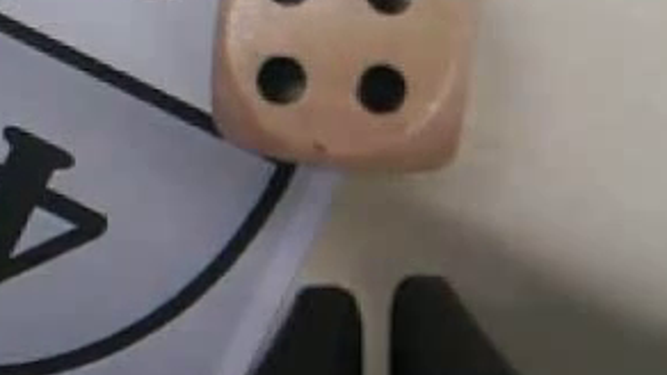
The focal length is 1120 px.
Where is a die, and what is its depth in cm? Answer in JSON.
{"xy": [348, 12], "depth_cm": 12.7}
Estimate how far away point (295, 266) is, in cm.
15.8
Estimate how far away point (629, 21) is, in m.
0.15
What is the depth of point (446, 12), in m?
0.13
